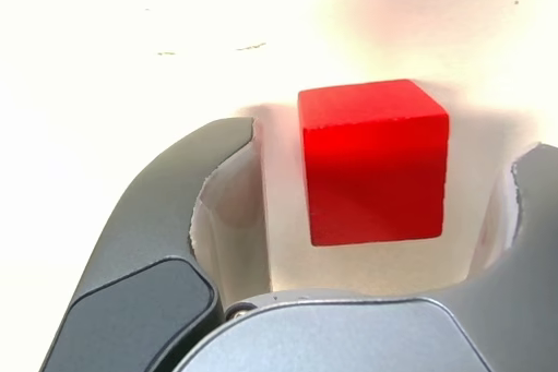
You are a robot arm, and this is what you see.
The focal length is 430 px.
Edge to edge, the matte solid red cube at (375, 139) spans 4.0 cm.
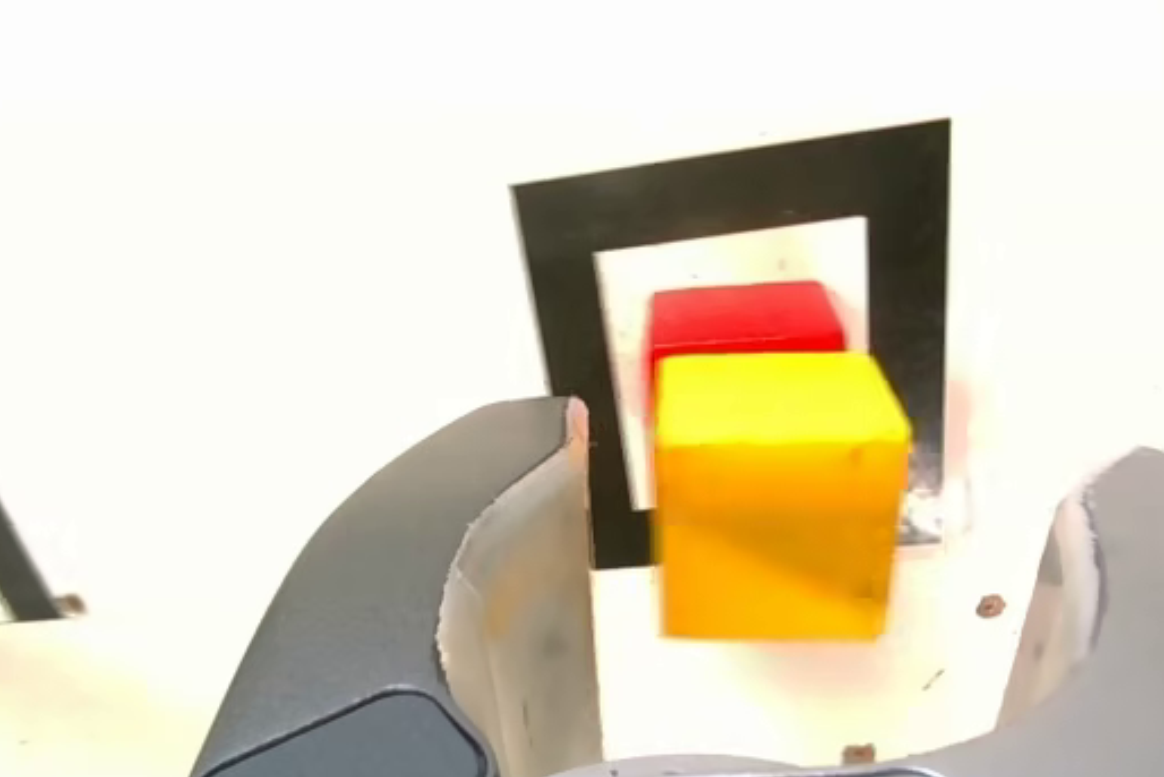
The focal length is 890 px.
Edge to edge, the yellow cube at (780, 449) spans 4.0 cm.
